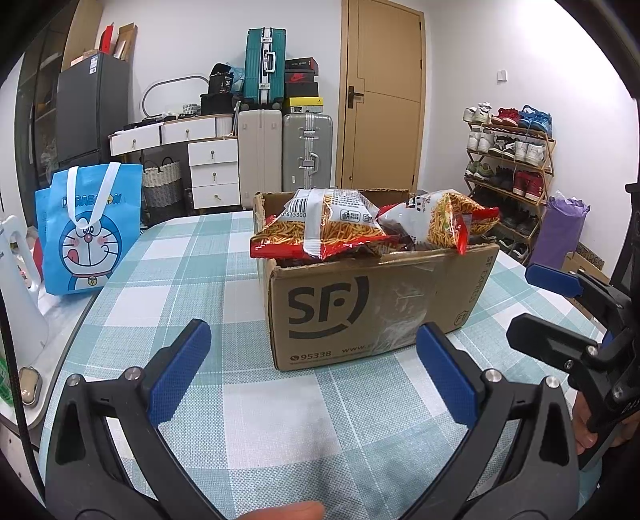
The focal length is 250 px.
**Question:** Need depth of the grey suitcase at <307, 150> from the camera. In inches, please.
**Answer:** 65.7 in

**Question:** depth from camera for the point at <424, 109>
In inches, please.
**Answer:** 89.1 in

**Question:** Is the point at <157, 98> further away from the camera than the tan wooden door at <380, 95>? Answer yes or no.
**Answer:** no

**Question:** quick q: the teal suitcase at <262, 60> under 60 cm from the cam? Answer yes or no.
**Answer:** no

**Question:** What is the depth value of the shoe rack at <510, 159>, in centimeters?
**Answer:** 114.5 cm

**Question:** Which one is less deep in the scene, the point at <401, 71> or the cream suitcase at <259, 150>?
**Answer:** the cream suitcase at <259, 150>

